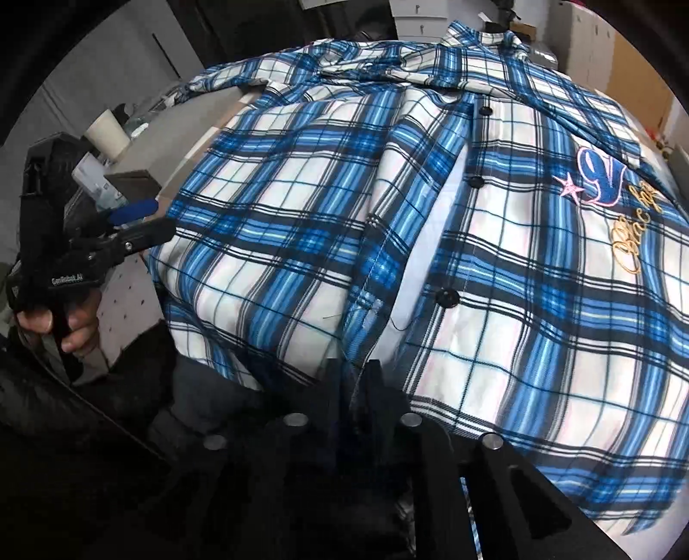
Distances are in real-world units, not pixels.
Pixel column 376, row 446 and pixel column 376, row 277 are 7.9 cm apart.
Pixel column 501, row 128 and pixel column 405, row 419 differ in depth, and the closer of them is pixel column 405, row 419.
The camera's distance to pixel column 524, row 181 comes out to 12.7 cm.
Pixel column 476, row 282 sits 11.7 cm from the camera.
